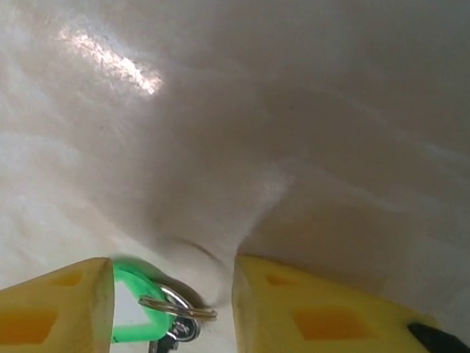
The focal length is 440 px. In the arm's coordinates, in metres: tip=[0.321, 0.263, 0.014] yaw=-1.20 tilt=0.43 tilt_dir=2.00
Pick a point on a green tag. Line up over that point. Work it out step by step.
Green tag: at (138, 324)
Going straight down, the gripper lands at: (182, 263)
Gap right in the picture ≈ -0.012 m
Gap up in the picture ≈ -0.026 m
Picture right, in the arm's axes = (cos(yaw), sin(yaw)) = (cos(-1.20), sin(-1.20)) = (0.362, -0.932)
Picture up, in the arm's axes = (-sin(yaw), cos(yaw)) = (0.932, 0.362)
Move = gap right × picture right + gap up × picture up = -0.012 × (0.362, -0.932) + (-0.026) × (0.932, 0.362) = (-0.029, 0.002) m
New position = tip + move = (0.321, 0.263) + (-0.029, 0.002) = (0.292, 0.265) m
Length of the move = √((-0.029)² + 0.002²) = 0.029 m
Lined up to begin with (within 0.02 m)? 0.029 ≥ 0.02, so no
